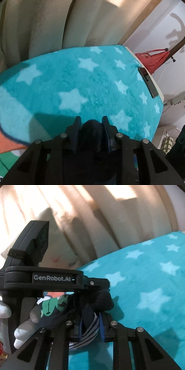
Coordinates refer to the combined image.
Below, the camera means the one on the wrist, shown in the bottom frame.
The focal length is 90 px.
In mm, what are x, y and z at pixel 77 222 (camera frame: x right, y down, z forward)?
(-50, -199, 264)

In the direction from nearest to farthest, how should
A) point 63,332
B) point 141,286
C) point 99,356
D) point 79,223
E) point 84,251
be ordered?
1. point 63,332
2. point 99,356
3. point 141,286
4. point 79,223
5. point 84,251

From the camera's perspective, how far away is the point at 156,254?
7.73 inches

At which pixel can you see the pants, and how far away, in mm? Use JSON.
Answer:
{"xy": [88, 313], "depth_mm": 93}

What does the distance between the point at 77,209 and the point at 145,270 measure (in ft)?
0.903

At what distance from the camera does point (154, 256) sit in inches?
7.72

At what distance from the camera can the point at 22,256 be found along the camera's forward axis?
0.224ft

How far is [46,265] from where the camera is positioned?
0.305 m

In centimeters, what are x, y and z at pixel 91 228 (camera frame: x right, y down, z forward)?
(-0.2, -17.1, 26.7)

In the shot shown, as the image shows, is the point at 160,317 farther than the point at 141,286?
No

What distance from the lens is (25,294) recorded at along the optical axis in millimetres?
78

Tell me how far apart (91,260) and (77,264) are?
0.065 m

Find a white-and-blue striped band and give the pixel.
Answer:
(91, 328)

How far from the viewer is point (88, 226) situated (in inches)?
10.41

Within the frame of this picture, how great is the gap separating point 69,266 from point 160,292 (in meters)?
0.335

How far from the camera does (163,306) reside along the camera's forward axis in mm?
102

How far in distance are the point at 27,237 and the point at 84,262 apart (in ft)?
1.022

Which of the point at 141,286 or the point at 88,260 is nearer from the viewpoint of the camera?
the point at 141,286

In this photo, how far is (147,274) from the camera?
0.170 metres
